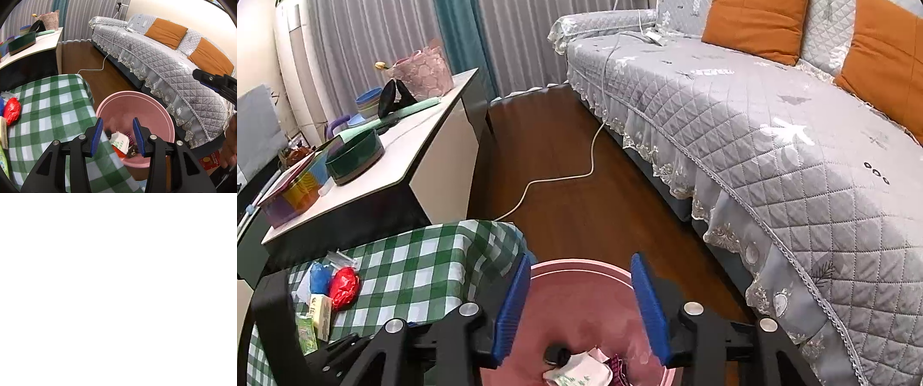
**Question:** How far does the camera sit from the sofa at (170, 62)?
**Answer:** Roughly 42.2 centimeters.

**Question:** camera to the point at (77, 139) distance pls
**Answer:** Estimated at 6.9 centimeters.

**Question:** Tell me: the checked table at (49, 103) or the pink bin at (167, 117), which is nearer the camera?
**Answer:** The checked table is in front.

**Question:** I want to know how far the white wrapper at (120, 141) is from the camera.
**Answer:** About 38.2 centimeters.

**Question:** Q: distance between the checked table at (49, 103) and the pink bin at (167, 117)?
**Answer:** Somewhere around 36.2 centimeters.

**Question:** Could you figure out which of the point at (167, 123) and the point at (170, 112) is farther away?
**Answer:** The point at (170, 112), it's more distant.

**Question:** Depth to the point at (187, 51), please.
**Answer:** Looks like 73.5 centimeters.

